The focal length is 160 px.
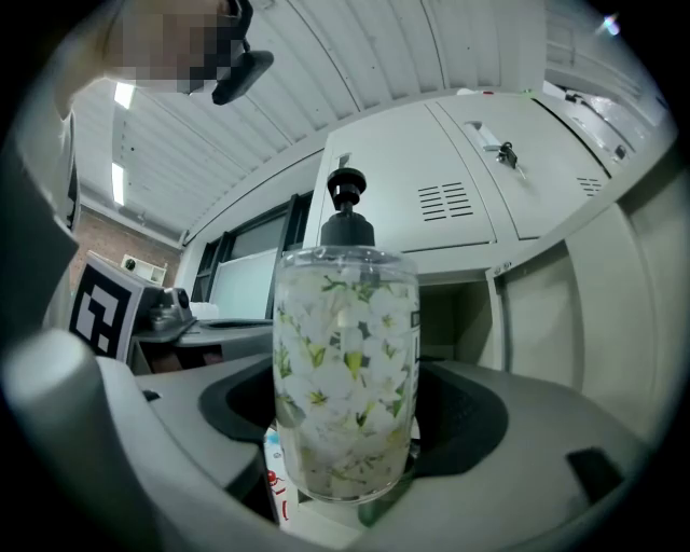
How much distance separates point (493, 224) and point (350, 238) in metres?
0.202

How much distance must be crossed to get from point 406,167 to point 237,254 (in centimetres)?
260.9

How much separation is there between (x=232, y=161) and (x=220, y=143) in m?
0.259

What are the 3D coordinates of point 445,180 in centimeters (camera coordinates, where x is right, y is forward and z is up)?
(14.8, 20.0, 13.9)

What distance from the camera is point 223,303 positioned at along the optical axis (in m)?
1.813

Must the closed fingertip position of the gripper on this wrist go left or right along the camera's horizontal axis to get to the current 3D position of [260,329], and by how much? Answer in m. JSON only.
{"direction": "left", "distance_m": 0.065}

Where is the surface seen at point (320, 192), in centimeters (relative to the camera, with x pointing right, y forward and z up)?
(-5.3, 31.9, 17.1)

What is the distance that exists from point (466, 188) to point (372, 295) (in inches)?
9.59

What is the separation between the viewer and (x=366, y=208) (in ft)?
0.823

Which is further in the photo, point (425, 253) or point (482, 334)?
point (482, 334)

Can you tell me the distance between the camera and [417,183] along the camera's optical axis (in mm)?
221

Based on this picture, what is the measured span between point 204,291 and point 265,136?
2753 mm

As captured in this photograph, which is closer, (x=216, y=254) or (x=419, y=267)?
(x=419, y=267)

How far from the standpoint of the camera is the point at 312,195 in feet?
5.330

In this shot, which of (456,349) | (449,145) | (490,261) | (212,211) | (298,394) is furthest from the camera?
(212,211)

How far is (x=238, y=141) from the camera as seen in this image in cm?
120.6

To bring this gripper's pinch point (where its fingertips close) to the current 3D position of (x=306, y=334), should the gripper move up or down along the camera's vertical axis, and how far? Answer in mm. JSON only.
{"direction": "up", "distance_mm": 33}

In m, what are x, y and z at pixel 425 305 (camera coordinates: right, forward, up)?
(0.275, 0.527, -0.110)

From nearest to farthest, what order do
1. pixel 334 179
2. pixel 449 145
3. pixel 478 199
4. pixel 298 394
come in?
1. pixel 298 394
2. pixel 334 179
3. pixel 478 199
4. pixel 449 145

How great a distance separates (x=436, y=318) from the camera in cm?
50.0

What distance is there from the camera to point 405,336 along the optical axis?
0.180ft

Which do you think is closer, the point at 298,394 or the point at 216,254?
the point at 298,394

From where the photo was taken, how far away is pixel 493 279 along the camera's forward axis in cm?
13.9

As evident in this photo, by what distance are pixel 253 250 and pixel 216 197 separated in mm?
1161

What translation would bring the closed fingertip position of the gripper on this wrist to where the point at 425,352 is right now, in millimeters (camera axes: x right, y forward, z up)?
(275, 383, -212)

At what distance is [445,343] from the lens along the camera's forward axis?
18.29 inches

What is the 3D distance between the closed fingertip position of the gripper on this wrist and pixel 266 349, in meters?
0.057
